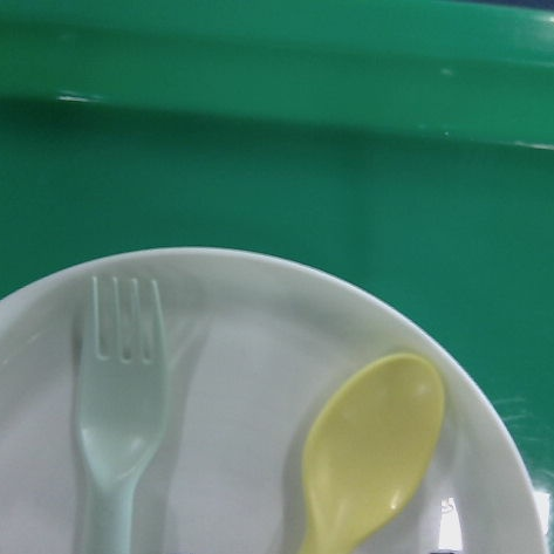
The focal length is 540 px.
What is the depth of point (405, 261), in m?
0.159
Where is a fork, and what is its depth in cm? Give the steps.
Position in the image: (121, 409)
Opposite edges: (76, 418), (165, 418)
Apparent size = 165 - 76 = 89 px
Actual size ≈ 2.5 cm
Depth = focal length · actual size / apparent size = 540 · 2.5 / 89 = 15.2 cm
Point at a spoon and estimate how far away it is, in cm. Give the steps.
Position in the image: (370, 451)
Opposite edges: (308, 434), (417, 489)
Apparent size = √((417 - 308)² + (489 - 434)²) = 122 px
Actual size ≈ 3.3 cm
Depth = focal length · actual size / apparent size = 540 · 3.3 / 122 = 14.6 cm
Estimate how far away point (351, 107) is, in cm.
15.1
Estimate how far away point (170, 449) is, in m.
0.154
